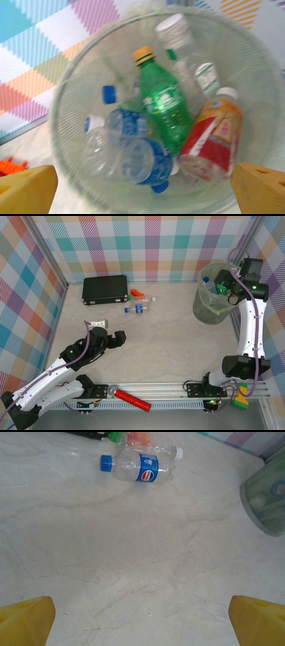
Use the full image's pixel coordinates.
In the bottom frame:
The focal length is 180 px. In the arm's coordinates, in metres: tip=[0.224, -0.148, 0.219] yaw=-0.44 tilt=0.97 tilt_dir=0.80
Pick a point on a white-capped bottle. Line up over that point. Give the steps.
White-capped bottle: pixel (156, 443)
Spot straight below the gripper: (82, 616)
Error right in the picture ≈ 0.108 m
Error up in the picture ≈ 0.368 m
Picture right, in the arm's axes = (cos(yaw), sin(yaw)) = (cos(-0.44), sin(-0.44)) = (0.905, -0.426)
Picture up, in the arm's axes = (-sin(yaw), cos(yaw)) = (0.426, 0.905)
Move = error right · picture right + error up · picture up = 0.108 · (0.905, -0.426) + 0.368 · (0.426, 0.905) = (0.255, 0.287) m
New position = tip + move = (0.224, -0.148) + (0.255, 0.287) = (0.479, 0.139) m
Length of the move = √(0.255² + 0.287²) = 0.384 m
Lined up before the move (within 0.02 m)? 0.384 ≥ 0.02, so no
